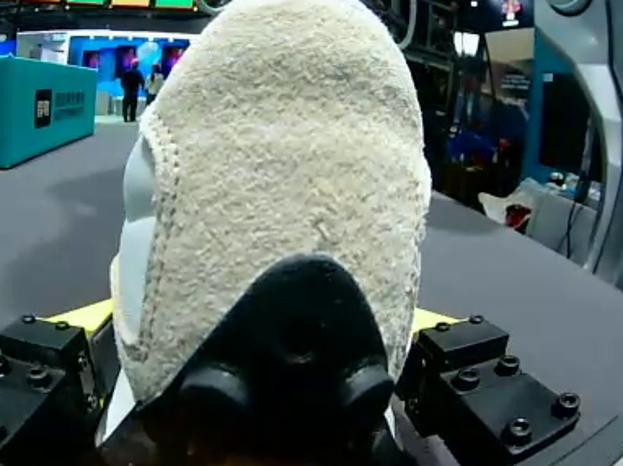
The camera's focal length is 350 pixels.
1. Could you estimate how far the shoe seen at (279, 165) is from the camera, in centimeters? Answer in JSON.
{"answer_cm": 6.2}
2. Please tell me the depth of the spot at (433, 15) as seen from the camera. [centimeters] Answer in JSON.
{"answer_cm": 225.3}
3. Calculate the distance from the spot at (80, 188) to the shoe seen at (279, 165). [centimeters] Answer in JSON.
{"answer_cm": 31.9}
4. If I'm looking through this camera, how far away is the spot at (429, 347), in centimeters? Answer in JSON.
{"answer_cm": 7.9}
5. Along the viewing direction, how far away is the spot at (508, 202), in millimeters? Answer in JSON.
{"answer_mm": 2112}
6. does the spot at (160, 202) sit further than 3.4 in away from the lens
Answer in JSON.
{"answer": false}
